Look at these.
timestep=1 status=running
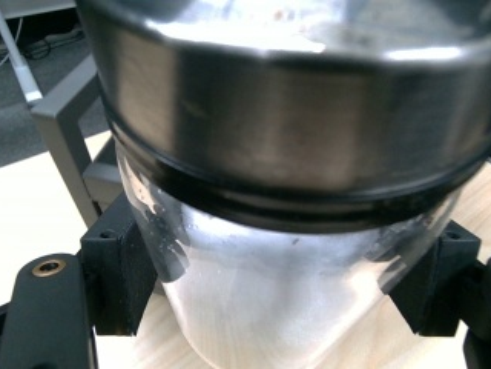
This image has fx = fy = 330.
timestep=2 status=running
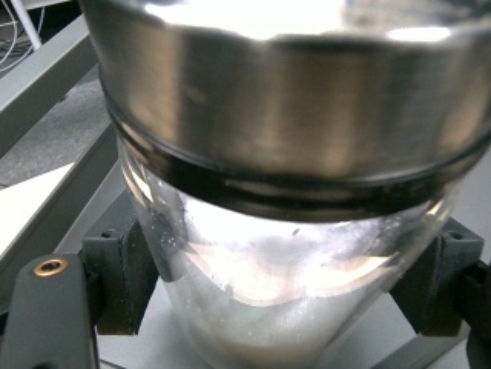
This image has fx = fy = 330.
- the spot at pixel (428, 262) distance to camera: 0.079 meters
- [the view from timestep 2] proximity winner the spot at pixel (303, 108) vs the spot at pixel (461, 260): the spot at pixel (303, 108)
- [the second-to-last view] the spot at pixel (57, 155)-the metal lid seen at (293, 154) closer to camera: the metal lid seen at (293, 154)
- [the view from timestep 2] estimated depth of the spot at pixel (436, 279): 0.078 meters
